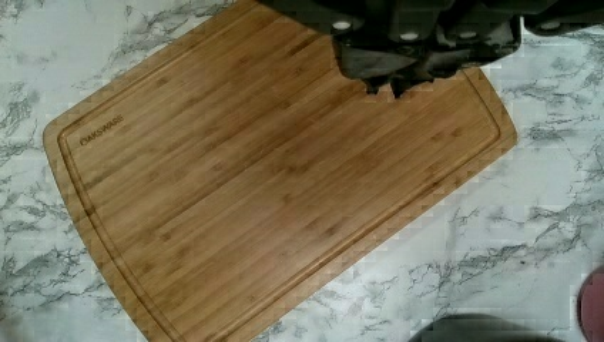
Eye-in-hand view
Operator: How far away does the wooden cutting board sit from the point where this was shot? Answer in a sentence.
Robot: It's 43.4 cm away.
